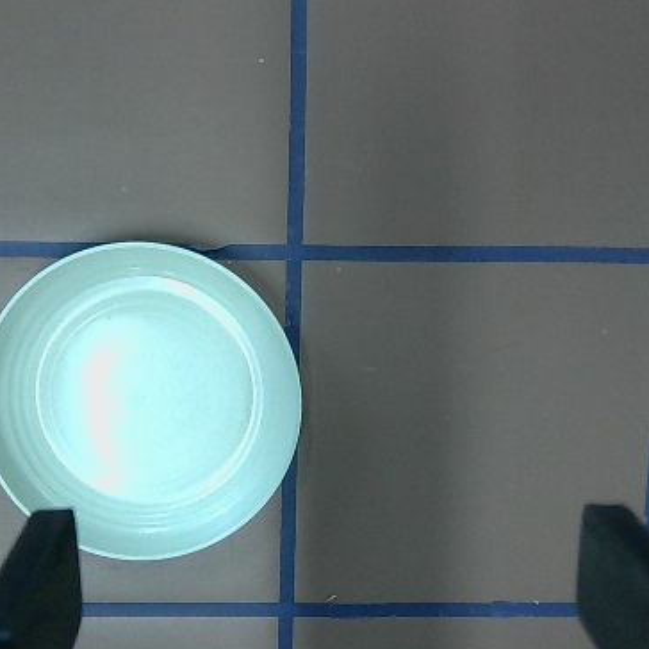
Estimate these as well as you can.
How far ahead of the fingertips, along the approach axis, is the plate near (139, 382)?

Around 35.3 centimeters.

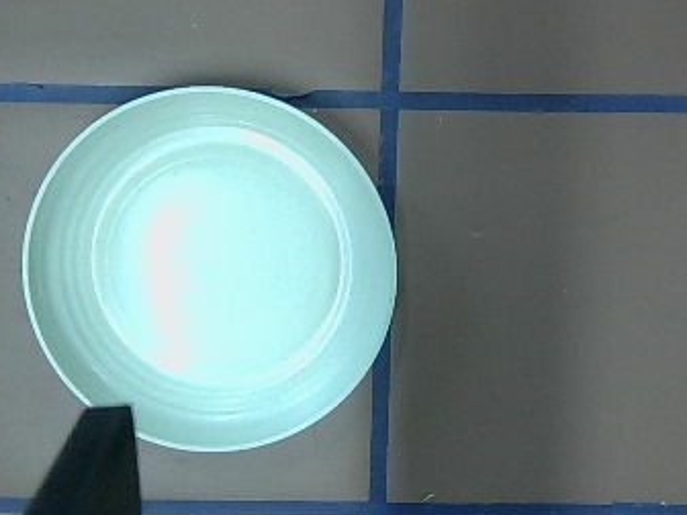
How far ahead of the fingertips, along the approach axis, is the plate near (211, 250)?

Around 35.3 centimeters.

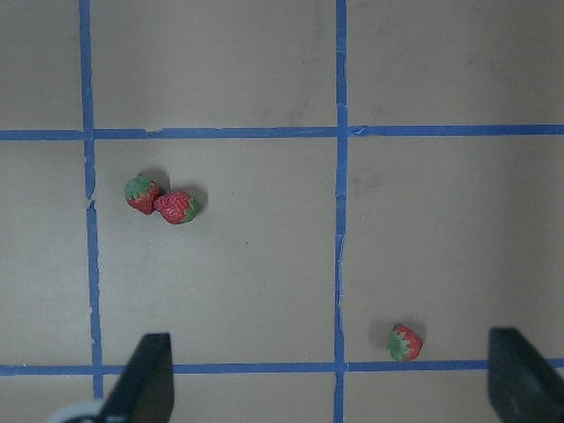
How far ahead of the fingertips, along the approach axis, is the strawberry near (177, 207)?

Around 31.4 centimeters.

